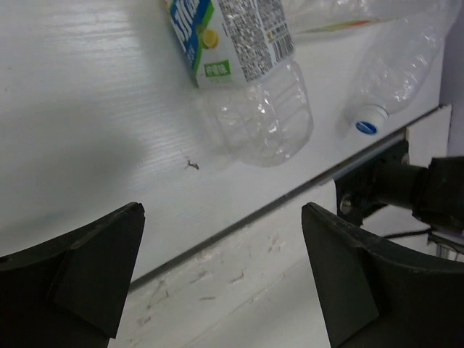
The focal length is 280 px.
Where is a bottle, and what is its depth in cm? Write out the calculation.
Position in the image: (392, 74)
Edges: (373, 44), (427, 75)
Apparent size = √((427 − 373)² + (75 − 44)²) = 62 px
Real size ≈ 7.4 cm
Depth = focal length × real size / apparent size = 280 × 7.4 / 62 = 33.4 cm
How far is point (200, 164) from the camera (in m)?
0.24
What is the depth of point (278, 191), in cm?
30.7
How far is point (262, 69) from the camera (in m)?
0.18
